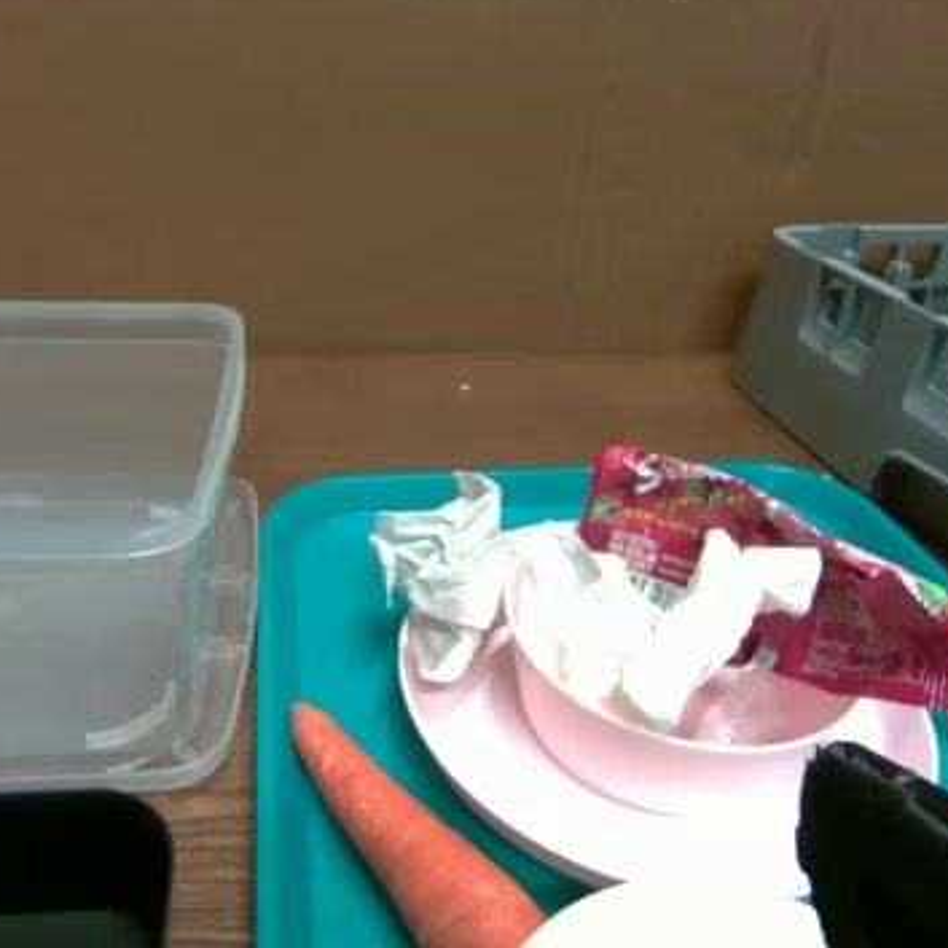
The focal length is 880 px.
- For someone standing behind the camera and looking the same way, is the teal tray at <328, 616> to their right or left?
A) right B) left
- B
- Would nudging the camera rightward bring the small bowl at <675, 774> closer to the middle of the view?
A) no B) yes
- B
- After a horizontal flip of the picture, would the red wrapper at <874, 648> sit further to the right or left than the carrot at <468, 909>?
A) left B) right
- A
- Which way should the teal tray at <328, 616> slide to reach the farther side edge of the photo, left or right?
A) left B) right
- B
